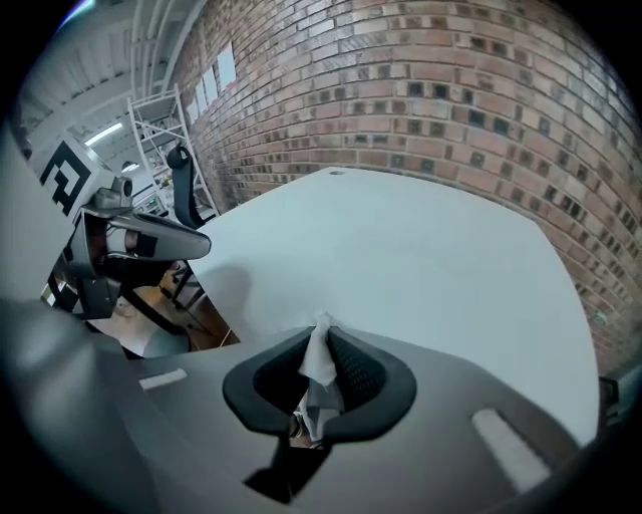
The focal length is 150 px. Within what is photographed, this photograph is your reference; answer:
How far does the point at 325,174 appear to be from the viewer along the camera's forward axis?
1.635 feet

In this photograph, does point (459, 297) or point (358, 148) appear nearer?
point (459, 297)

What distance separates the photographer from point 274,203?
0.337 m

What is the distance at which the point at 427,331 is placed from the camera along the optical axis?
10.9 cm

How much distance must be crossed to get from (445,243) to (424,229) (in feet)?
0.136

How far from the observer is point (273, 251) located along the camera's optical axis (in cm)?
20.5

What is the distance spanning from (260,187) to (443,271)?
3.730ft

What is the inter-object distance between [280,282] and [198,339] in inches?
48.19

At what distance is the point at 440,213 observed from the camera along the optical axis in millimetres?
255

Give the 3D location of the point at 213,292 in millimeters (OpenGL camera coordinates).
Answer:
(-133, -48, -157)

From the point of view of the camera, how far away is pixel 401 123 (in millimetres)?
360

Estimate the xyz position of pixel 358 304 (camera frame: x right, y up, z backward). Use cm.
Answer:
(3.3, -4.9, -13.7)

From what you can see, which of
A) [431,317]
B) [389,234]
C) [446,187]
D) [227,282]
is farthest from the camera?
[446,187]

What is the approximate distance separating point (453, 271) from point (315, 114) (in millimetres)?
700

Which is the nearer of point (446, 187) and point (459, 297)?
point (459, 297)

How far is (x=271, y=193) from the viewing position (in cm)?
39.8

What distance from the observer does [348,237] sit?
0.706 ft

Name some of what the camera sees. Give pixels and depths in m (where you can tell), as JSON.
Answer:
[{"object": "small crumpled white tissue", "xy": [319, 364]}, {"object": "office chair", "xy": [183, 182]}, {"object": "table", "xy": [431, 252], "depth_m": 0.178}]
